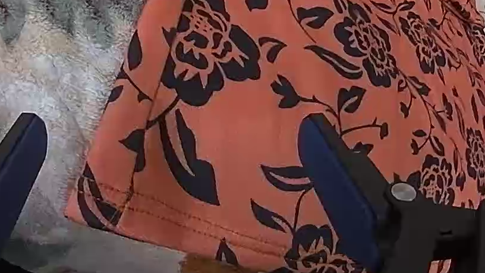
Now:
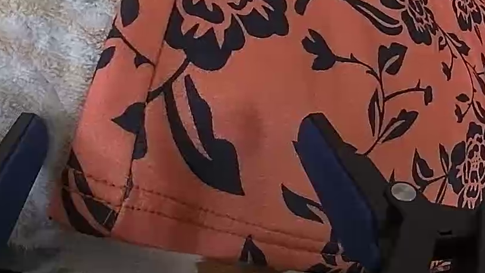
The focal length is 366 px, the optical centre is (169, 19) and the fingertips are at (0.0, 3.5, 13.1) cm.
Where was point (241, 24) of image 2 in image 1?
[221, 70]
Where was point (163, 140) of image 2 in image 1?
[157, 159]
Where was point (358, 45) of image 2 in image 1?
[320, 88]
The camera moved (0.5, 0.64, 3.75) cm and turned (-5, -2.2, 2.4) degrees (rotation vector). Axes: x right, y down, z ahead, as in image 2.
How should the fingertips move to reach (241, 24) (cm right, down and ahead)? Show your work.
Same point in image 1: (221, 70)
Lens distortion: small
Without the rotation = (221, 70) rotated by (5, 2.2, -2.4) degrees = (236, 35)
Parallax in y = 35 − 24 = 11 px
Pixels from centre = 35 − 19 = 16 px
Depth = (focal length × move down − pixels from centre × move ahead) ÷ parallax = (366 × 0.64 − 16 × 3.75) ÷ 11 = (234.24 − 60) ÷ 11 = 174.24 ÷ 11 = 15.8 cm
Right of the camera = (x − centre x) × depth ÷ focal length = (241 − 169) × 15.8 ÷ 366 = 3.1 cm
Down from the camera = (y − centre y) × depth ÷ focal length = (24 − 19) × 15.8 ÷ 366 = 0.2 cm
Offset = (right, down, depth) − fingertips = (3.1, 0.2, 15.8) − (0.0, 3.5, 13.1) = (3.1, -3.3, 2.7) cm
Between the fingers? no
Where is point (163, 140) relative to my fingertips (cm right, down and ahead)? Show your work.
Same point in image 1: (157, 159)
Lens distortion: too large to triangulate
Depth by eye ≈ 12.3 cm
Right of the camera = (x − centre x) × depth ÷ focal length = (163 − 169) × 12.3 ÷ 366 = -0.2 cm
Down from the camera = (y − centre y) × depth ÷ focal length = (140 − 19) × 12.3 ÷ 366 = 4.1 cm
Offset = (right, down, depth) − fingertips = (-0.2, 4.1, 12.3) − (0.0, 3.5, 13.1) = (-0.2, 0.6, -0.8) cm
Between the fingers? yes
